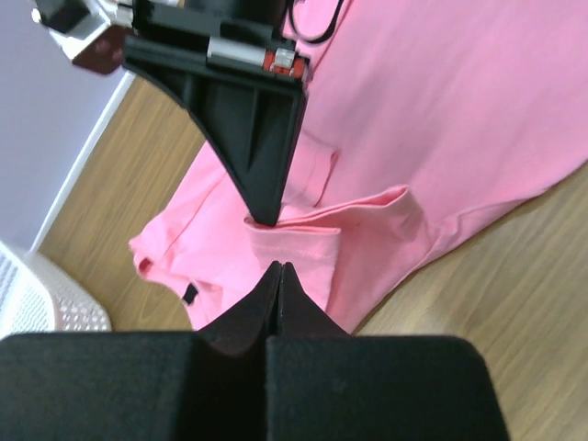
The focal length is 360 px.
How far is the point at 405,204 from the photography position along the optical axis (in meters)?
0.202

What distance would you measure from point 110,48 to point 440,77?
9.82 inches

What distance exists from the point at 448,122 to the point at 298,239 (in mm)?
170

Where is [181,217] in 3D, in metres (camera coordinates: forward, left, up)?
(0.413, 0.132, 0.010)

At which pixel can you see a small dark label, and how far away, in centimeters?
(190, 294), 39.0 centimeters

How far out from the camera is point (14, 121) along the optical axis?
544mm

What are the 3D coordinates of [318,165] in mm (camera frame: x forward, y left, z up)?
(340, -20, 56)

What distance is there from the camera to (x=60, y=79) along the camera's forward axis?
554 millimetres

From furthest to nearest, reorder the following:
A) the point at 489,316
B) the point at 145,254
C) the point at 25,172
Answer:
1. the point at 25,172
2. the point at 145,254
3. the point at 489,316

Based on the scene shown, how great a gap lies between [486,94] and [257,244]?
213mm

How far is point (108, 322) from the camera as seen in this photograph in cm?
44.9

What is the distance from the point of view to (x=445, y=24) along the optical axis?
0.308 meters

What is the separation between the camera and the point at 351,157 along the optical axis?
0.327 metres

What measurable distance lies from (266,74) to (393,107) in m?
0.171

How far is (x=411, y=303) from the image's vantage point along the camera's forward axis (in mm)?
274

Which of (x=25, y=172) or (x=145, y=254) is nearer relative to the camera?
(x=145, y=254)

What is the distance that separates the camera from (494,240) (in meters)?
0.254

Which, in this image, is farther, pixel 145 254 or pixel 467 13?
pixel 145 254
